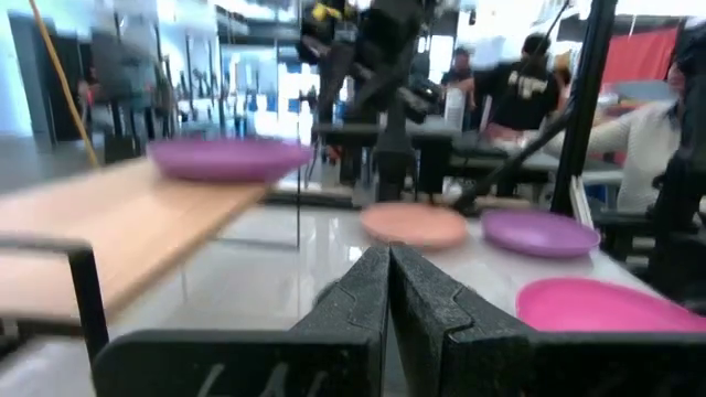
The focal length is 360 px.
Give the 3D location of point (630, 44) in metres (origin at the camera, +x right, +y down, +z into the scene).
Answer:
(2.363, -1.355, 3.041)

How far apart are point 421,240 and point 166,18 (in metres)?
4.581

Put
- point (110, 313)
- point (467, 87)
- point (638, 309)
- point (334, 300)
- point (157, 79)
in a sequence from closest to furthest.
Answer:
point (334, 300) < point (110, 313) < point (638, 309) < point (467, 87) < point (157, 79)

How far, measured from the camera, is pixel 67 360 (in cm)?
32.4

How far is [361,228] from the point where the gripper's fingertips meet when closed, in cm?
55.1

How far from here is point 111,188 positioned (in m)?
0.337

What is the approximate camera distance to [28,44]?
4.065 metres

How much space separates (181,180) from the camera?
0.368m

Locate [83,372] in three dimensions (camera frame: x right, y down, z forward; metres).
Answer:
(-0.239, 0.150, 0.310)

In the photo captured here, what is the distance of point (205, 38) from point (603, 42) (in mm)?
4395

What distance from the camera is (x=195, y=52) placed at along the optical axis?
4.120 m

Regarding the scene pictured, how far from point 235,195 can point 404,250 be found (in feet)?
0.869

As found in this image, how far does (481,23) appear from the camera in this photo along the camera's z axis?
3878 millimetres

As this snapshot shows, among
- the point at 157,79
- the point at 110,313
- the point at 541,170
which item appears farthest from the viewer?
the point at 157,79

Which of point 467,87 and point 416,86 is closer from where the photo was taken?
point 416,86

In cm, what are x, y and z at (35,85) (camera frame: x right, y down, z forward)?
(-377.7, -137.5, 417.2)

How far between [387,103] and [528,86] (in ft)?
8.347

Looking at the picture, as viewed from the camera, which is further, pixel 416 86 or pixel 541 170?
pixel 541 170

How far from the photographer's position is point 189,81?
4.126 meters

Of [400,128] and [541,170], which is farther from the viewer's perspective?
[541,170]

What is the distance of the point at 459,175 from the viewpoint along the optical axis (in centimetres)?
105.7

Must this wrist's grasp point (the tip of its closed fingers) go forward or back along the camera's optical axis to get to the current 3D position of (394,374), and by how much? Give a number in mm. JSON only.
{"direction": "forward", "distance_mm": 194}

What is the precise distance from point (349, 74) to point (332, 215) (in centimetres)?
35.6

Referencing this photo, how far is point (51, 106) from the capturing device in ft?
13.732

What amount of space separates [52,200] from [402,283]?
0.344 m

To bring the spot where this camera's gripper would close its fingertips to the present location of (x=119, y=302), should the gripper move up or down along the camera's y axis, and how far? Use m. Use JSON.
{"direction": "down", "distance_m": 0.029}

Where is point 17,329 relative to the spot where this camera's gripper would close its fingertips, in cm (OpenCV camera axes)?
(-16.3, 3.8, 5.0)
